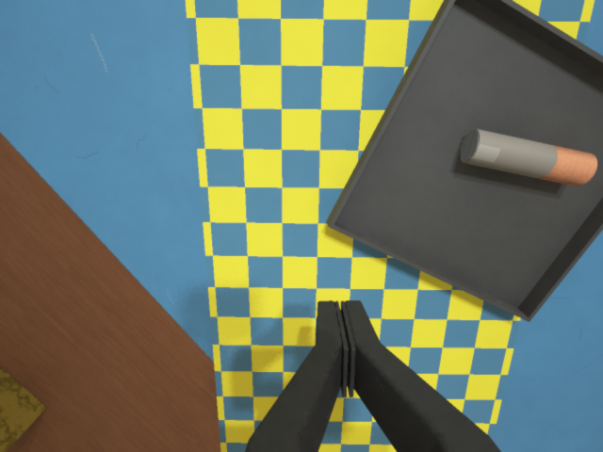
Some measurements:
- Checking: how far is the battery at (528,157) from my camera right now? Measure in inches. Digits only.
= 6.7
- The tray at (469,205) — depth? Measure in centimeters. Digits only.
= 19.6
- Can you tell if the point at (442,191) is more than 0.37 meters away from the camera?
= No
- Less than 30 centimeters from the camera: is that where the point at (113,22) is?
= Yes
